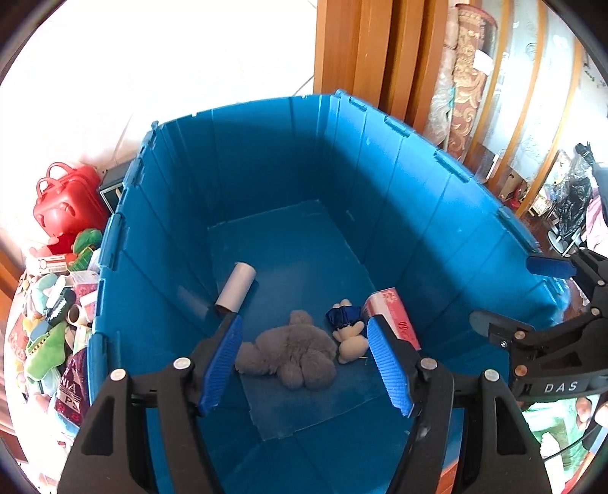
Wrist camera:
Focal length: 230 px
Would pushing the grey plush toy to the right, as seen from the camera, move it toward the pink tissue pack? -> yes
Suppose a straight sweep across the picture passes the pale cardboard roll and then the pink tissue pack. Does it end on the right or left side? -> right
